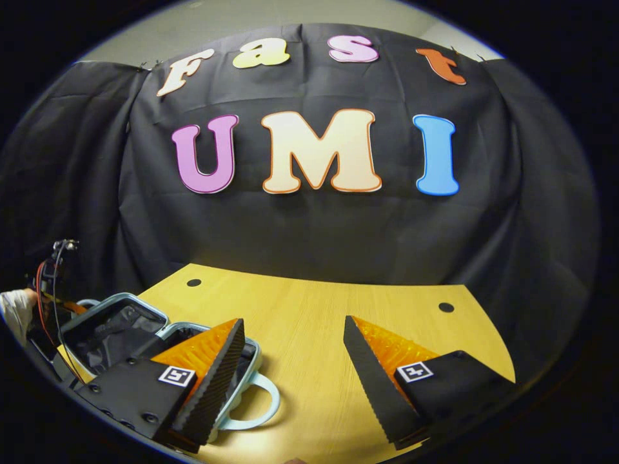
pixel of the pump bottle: Not in frame.
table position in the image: x=331, y=323
